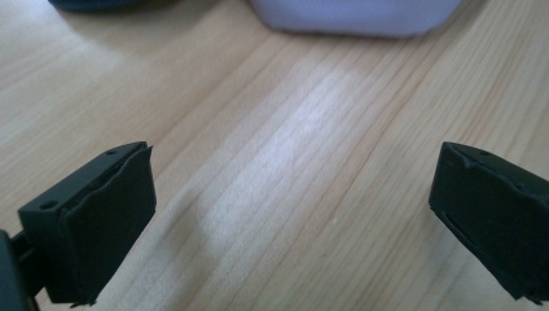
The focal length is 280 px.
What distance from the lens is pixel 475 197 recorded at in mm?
73

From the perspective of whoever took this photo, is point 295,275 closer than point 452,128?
Yes

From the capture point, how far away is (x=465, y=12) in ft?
0.48

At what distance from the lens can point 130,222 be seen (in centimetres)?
7.7

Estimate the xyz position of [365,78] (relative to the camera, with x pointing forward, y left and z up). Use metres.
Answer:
(0.131, -0.043, 0.036)

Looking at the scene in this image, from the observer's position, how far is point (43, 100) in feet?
0.44

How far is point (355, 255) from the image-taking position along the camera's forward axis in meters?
0.10

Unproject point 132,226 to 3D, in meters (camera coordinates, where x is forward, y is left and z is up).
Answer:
(0.078, 0.040, -0.020)

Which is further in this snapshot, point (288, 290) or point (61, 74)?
point (61, 74)

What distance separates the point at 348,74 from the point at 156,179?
0.10 metres

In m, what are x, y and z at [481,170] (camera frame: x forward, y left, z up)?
(0.071, -0.052, -0.004)

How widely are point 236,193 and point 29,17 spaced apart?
16.1 cm

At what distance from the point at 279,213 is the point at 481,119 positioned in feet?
0.32

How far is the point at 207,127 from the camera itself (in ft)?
0.41

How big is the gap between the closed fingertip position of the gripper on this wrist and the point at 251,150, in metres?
0.02

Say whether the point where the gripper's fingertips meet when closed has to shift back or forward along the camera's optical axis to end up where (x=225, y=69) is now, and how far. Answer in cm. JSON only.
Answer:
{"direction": "forward", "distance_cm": 2.5}

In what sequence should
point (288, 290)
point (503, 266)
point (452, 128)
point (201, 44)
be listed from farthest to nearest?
1. point (201, 44)
2. point (452, 128)
3. point (288, 290)
4. point (503, 266)

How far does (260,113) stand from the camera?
12.5 cm

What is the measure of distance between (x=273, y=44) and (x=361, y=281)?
0.372 feet

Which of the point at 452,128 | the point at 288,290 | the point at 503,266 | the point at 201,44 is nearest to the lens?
the point at 503,266

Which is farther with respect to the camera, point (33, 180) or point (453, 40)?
point (453, 40)

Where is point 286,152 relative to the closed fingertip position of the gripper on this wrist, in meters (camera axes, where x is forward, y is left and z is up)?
(0.006, 0.005, 0.003)

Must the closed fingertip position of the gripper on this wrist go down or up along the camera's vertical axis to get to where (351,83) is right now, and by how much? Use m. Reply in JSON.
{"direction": "up", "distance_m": 0.035}

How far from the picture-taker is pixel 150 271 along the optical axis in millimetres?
101

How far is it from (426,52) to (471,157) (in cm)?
8.3

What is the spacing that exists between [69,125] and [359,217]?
5.21 inches

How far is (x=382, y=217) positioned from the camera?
10.5 centimetres
